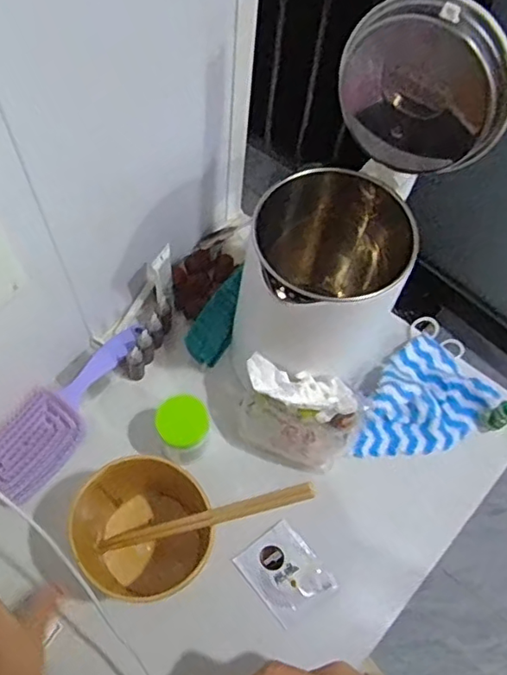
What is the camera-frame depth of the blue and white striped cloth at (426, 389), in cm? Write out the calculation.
Edges: (456, 340), (356, 457)
True size across the line of sight ≈ 15.1 cm
Size in pixels = sqrt((456 - 356)^2 + (457 - 340)^2) = 154 px
Focal length ≈ 570 px
Depth = focal length * true size / size in pixels = 570 * 15.1 / 154 = 55.9 cm
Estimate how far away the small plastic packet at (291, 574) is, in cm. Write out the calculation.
Edges: (256, 539), (311, 608)
True size across the line of sight ≈ 8.0 cm
Size in pixels = sqrt((311 - 256)^2 + (608 - 539)^2) = 88 px
Depth = focal length * true size / size in pixels = 570 * 8.0 / 88 = 51.8 cm
